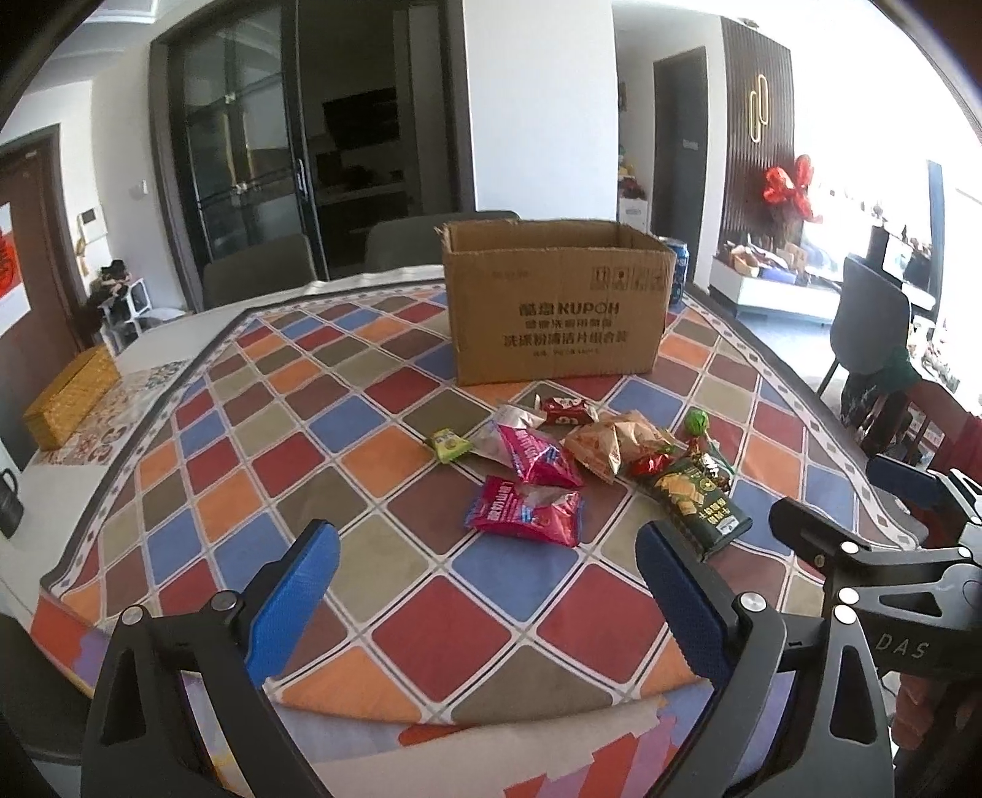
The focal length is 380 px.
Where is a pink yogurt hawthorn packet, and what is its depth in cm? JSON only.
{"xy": [506, 508], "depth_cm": 26.3}
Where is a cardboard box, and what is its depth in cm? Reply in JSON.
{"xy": [544, 300], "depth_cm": 34.5}
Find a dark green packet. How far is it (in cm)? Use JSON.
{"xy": [704, 511], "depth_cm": 24.0}
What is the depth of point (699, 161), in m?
2.203
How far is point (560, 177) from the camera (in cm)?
128.4
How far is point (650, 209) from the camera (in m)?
3.010
